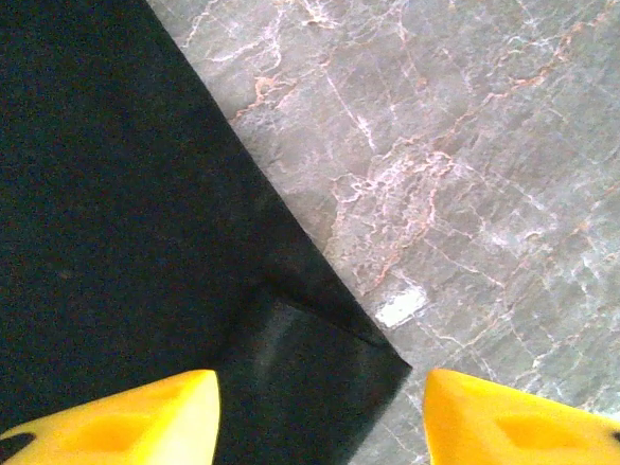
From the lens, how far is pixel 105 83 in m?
0.13

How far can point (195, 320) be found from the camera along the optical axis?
0.490 ft

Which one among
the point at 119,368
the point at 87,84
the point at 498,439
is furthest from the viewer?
the point at 119,368

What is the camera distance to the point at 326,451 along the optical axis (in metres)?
0.17

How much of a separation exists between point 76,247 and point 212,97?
2.60 inches

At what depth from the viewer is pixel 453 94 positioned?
0.15 meters

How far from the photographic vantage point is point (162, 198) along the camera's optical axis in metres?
0.14

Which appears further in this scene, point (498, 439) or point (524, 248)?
point (524, 248)

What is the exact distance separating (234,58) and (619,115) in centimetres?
15.1

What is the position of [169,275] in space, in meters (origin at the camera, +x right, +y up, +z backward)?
(-0.049, -0.015, -0.144)

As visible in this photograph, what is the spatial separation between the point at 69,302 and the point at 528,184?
0.570ft

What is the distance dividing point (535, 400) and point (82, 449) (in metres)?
0.08

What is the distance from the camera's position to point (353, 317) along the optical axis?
0.16 metres

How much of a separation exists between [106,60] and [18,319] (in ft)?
0.29

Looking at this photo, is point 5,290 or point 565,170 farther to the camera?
point 565,170

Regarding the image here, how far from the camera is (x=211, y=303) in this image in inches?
5.87

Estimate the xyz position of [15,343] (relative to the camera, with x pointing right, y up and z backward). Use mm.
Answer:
(-99, -38, -141)

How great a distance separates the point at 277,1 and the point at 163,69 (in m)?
0.04

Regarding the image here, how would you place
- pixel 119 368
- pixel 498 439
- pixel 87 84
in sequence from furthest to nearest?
pixel 119 368 → pixel 87 84 → pixel 498 439

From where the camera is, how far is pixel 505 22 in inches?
5.70

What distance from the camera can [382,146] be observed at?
0.15m

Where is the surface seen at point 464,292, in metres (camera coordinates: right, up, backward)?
(0.063, -0.025, -0.167)

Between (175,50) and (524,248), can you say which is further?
(524,248)
